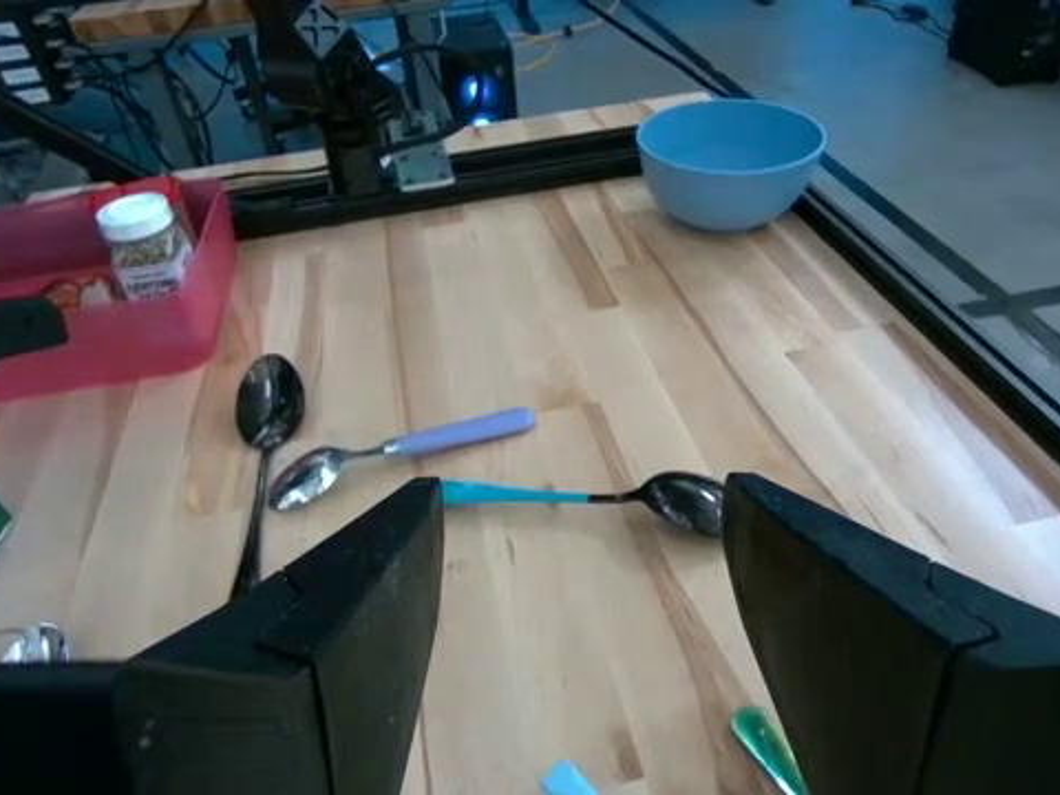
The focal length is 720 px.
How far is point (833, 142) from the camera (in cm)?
273.0
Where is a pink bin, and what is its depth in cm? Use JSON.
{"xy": [27, 250], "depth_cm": 60.1}
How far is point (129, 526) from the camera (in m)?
0.408
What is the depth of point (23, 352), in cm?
33.5
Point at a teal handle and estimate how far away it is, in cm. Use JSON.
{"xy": [462, 493], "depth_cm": 39.6}
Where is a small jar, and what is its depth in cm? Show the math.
Position in the image: (144, 230)
Opposite edges: (133, 196), (166, 292)
Apparent span = sqrt((166 - 133)^2 + (292 - 196)^2) = 102 px
Real span: about 6.5 cm
Distance from the camera = focal length * real span / apparent span = 720 * 6.5 / 102 = 45.9 cm
